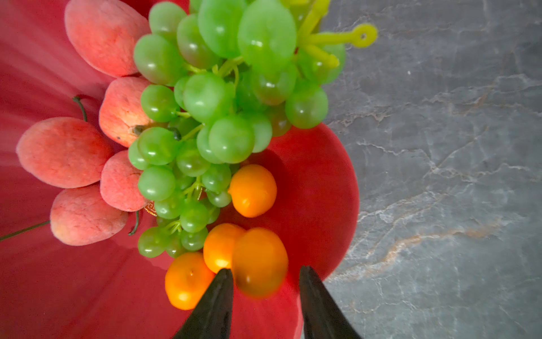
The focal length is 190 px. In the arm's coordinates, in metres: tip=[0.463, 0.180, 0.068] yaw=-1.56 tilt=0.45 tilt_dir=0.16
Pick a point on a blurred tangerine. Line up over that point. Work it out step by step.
Blurred tangerine: pixel (260, 261)
Going straight down, the gripper lands at: (267, 277)
Offset right in the image ≈ -0.004 m
Offset up in the image ≈ 0.008 m
Image right, in the arm's axes = (cos(yaw), sin(yaw)) = (cos(-1.56), sin(-1.56)) = (0.011, -1.000)
Image up, in the arm's axes = (-sin(yaw), cos(yaw)) = (1.000, 0.011)
Move = offset right × image right + offset up × image up = -0.004 × (0.011, -1.000) + 0.008 × (1.000, 0.011) = (0.008, 0.004) m
Target = tip + move = (0.463, 0.180) + (0.008, 0.004) = (0.471, 0.184) m
Distance to move = √(0.008² + 0.004²) = 0.009 m
Lined up to begin with (within 0.02 m)? 0.009 < 0.02, so yes
